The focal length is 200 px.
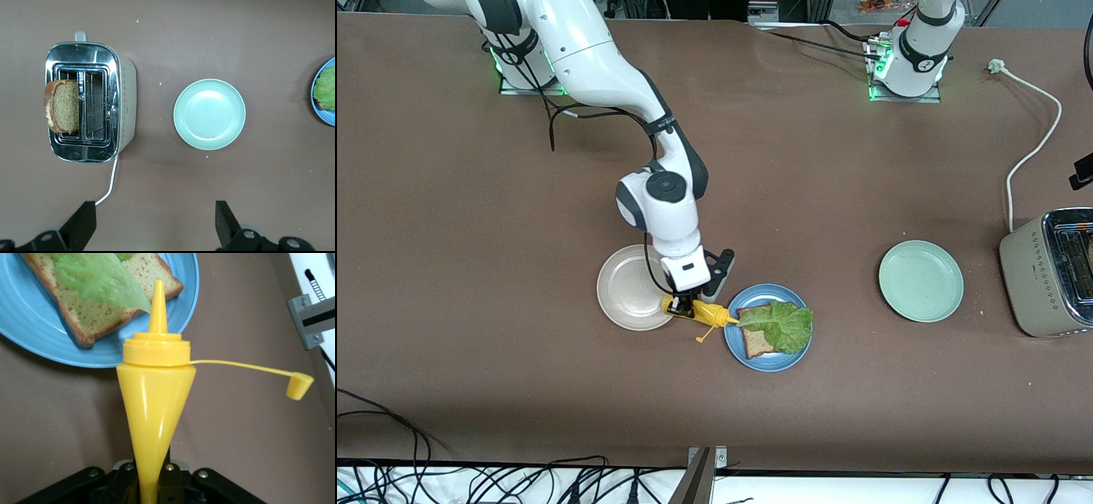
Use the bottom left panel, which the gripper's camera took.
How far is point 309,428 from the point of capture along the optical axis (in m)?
0.298

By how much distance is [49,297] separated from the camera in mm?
174

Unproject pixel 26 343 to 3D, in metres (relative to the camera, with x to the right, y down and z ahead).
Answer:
(-0.104, -0.027, 0.147)

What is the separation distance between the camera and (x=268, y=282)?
0.952 ft

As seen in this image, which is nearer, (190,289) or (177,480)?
(177,480)

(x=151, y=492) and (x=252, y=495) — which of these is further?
(x=151, y=492)

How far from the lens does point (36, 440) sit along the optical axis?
165 millimetres

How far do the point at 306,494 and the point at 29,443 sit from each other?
34.8cm

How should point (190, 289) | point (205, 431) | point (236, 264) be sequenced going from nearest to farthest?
point (190, 289), point (205, 431), point (236, 264)

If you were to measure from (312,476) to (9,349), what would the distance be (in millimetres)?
398

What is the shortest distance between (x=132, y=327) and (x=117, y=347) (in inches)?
1.01

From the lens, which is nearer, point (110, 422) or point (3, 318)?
point (3, 318)

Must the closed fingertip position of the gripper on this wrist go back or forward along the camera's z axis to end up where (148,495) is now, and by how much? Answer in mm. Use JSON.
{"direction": "back", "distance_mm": 48}

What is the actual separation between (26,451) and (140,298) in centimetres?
15.0

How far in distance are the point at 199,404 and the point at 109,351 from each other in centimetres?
11.2

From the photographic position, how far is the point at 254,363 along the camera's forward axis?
26.6 cm

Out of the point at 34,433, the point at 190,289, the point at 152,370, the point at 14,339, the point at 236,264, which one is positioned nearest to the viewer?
the point at 152,370

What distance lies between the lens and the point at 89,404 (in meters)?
0.183

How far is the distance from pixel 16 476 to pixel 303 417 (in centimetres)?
34.6

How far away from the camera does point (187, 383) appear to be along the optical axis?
0.336ft

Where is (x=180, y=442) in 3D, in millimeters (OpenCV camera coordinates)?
(13, 67, 215)

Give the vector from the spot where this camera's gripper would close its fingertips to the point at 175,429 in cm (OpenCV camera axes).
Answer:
(1.8, -0.6, 5.0)

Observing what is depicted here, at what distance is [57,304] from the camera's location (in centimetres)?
17.6

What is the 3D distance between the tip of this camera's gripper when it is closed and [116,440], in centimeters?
4.6

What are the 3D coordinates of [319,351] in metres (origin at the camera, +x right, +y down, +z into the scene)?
(0.241, -0.045, 0.321)

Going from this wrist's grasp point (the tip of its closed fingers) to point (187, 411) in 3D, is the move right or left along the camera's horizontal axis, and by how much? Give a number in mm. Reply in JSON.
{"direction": "right", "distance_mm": 32}

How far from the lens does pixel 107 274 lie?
0.441 feet
